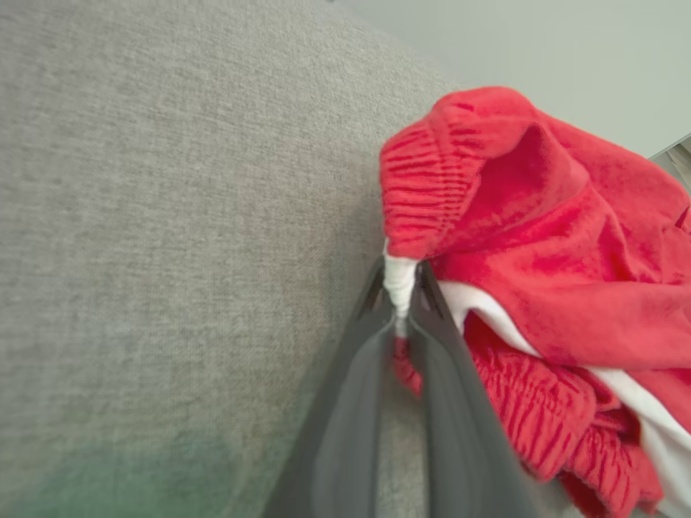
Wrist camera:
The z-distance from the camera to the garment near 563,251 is 114mm.
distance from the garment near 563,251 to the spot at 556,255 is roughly 4mm
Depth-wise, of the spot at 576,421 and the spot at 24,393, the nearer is the spot at 24,393.
